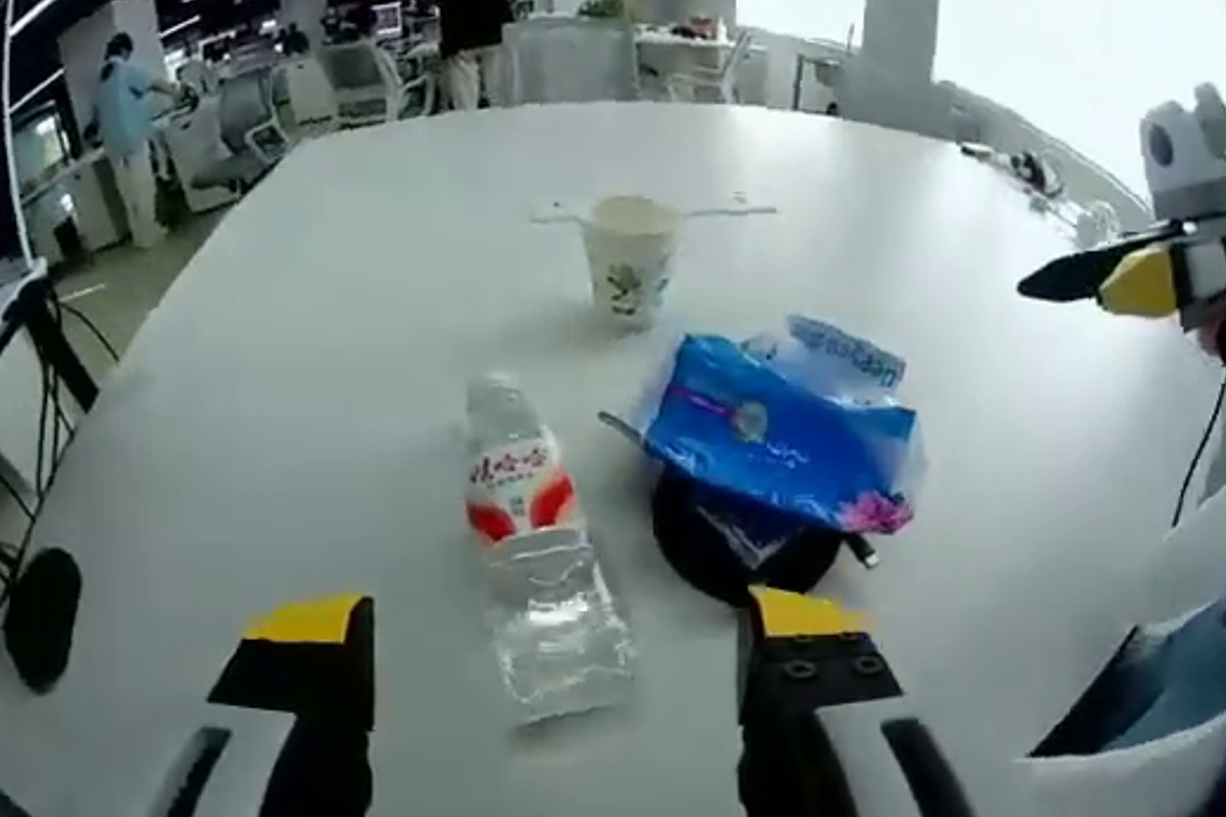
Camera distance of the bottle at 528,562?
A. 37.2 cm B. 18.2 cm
B.
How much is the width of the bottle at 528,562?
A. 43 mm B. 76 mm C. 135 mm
A.
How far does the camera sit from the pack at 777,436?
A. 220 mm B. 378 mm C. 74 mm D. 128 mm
A.
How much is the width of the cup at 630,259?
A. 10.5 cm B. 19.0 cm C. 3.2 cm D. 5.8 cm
D.
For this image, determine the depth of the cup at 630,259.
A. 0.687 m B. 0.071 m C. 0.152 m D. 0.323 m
D.
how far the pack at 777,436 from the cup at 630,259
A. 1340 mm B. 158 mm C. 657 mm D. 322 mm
B.
